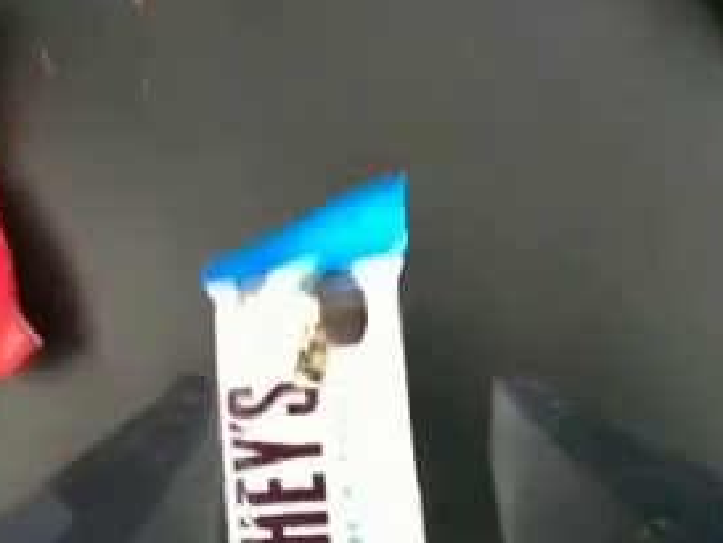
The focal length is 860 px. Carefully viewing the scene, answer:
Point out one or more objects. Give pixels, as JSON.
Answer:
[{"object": "blue-and-white bar", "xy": [319, 475]}]

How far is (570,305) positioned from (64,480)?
3.88 inches

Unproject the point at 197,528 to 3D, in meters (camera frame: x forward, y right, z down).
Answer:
(0.090, -0.018, 0.027)

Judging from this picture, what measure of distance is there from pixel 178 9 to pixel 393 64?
0.129 feet

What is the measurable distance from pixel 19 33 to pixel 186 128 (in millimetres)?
36

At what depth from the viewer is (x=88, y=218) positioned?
5.74 inches

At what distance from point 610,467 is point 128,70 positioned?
0.108 meters

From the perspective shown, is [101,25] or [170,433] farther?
[101,25]

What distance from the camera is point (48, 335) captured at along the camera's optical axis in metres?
0.143

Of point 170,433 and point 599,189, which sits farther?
point 599,189

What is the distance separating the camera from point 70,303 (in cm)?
14.4

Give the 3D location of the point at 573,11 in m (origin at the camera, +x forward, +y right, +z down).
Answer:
(0.154, 0.036, -0.045)

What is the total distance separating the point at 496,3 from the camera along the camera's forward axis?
0.153 metres

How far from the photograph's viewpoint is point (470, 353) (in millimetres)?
148

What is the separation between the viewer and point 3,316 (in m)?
0.127

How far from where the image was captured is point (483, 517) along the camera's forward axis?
0.476 ft

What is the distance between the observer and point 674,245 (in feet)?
0.496
